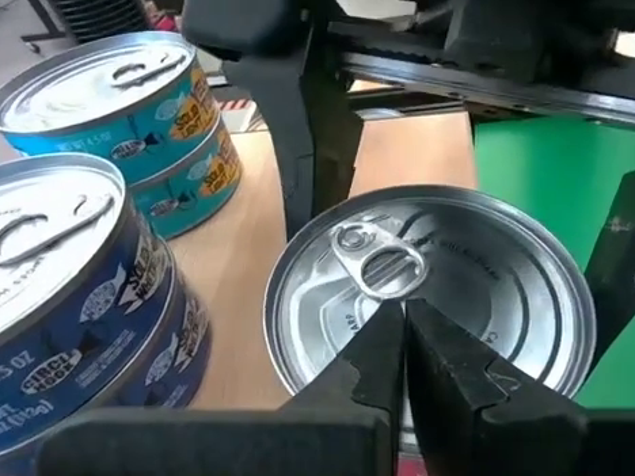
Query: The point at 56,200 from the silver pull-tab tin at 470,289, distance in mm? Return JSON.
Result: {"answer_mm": 119}
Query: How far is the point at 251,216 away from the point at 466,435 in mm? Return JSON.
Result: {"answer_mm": 158}
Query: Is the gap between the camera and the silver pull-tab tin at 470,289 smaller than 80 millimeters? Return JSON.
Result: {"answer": false}
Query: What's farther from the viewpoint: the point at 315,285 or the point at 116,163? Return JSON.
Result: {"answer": "point at 116,163"}
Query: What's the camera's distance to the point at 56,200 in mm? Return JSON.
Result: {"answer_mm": 130}
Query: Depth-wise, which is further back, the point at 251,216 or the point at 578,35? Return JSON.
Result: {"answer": "point at 251,216"}
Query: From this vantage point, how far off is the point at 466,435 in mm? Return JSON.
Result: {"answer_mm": 59}
